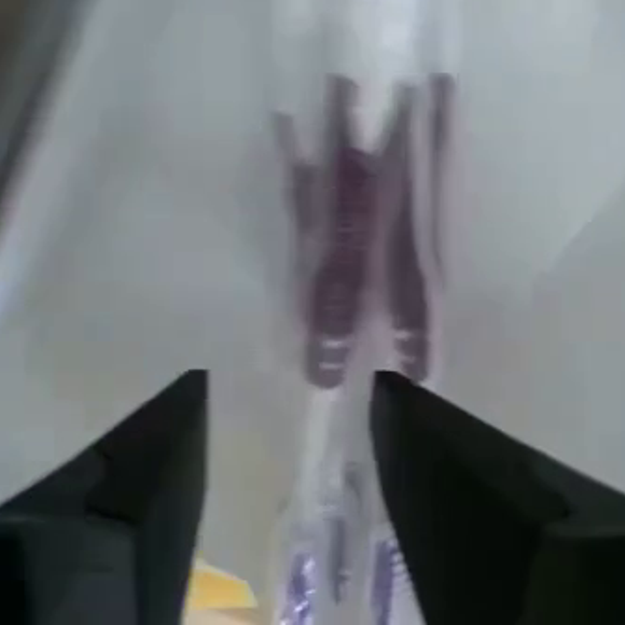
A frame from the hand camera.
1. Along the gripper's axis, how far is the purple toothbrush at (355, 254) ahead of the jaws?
About 0.015 metres, forward only.
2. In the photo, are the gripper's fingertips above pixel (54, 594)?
Yes.
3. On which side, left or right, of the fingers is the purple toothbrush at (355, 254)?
right
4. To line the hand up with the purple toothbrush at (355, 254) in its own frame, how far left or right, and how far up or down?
It's 0.012 metres to the right and 0.022 metres up.
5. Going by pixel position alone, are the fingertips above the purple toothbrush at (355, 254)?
No.
